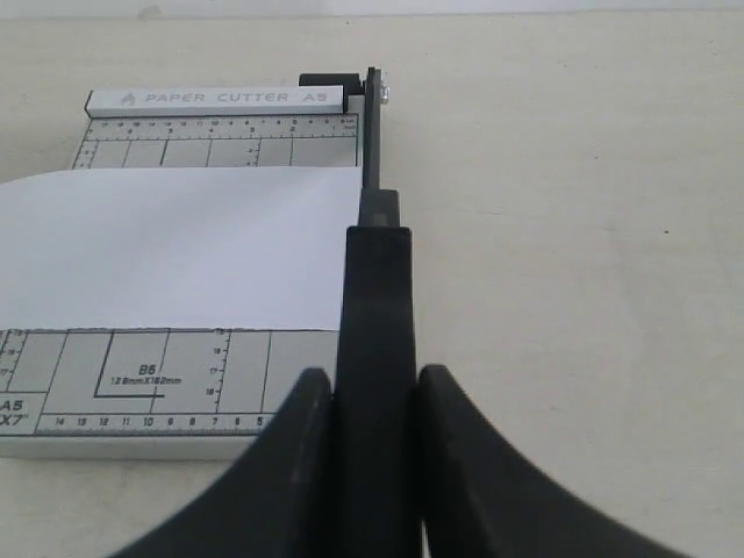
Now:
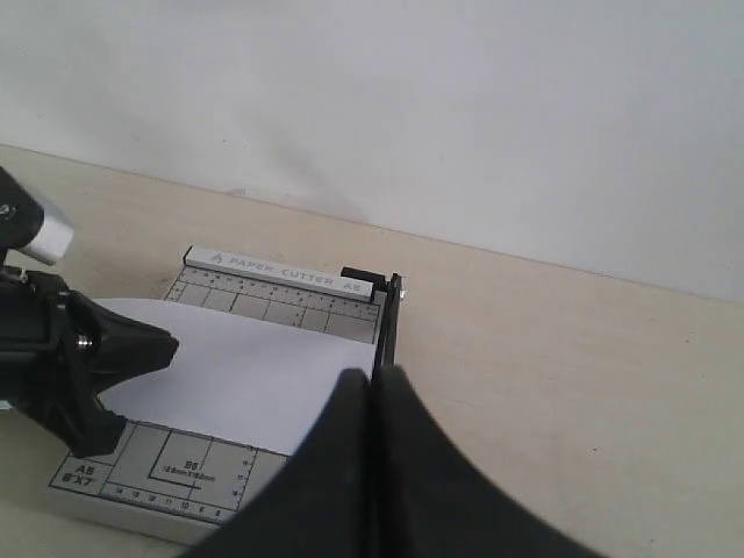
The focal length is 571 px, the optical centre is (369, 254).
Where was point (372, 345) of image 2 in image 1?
[356, 168]
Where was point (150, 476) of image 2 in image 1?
[96, 394]
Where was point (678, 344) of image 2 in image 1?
out of view
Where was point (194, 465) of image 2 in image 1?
[151, 368]
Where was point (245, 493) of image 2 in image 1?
[224, 388]
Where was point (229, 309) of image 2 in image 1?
[160, 163]
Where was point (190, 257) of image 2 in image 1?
[92, 106]
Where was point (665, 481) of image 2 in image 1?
out of view
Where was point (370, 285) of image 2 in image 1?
[339, 89]
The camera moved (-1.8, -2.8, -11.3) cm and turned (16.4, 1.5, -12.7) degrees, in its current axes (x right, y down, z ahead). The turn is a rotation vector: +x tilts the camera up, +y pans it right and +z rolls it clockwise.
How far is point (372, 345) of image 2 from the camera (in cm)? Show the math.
Same point in image 1: (356, 168)
Lens distortion: small
With the camera's turn undone = (356, 168) rotated by (-16.4, -1.5, 12.7) degrees = (342, 329)
Parallax in x = 342 − 372 = -30 px
Pixels from centre = 342 − 369 = -27 px
Depth = (focal length × move right − pixels from centre × move ahead) / parallax = (571 × (-1.8) − (-27) × (-11.3)) / (-30) = (-1027.8 − 305.1) / (-30) = -1332.9 / (-30) = 44.4 cm
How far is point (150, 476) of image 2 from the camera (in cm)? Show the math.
Same point in image 1: (96, 394)
Lens distortion: small
With the camera's turn undone = (96, 394) rotated by (-16.4, -1.5, 12.7) degrees = (1, 511)
Parallax in x = 1 − 150 = -149 px
Pixels from centre = 1 − 369 = -368 px
Depth = (focal length × move right − pixels from centre × move ahead) / parallax = (571 × (-1.8) − (-368) × (-11.3)) / (-149) = (-1027.8 − 4158.4) / (-149) = -5186.2 / (-149) = 34.8 cm
